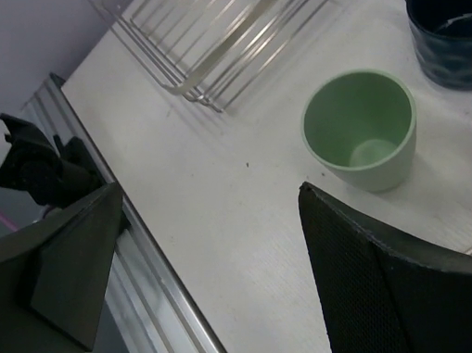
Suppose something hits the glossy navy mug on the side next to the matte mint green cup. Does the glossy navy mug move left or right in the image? Right
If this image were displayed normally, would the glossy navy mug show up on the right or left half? Right
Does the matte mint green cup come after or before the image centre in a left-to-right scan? After
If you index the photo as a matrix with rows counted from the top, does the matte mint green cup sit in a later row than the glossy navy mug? Yes
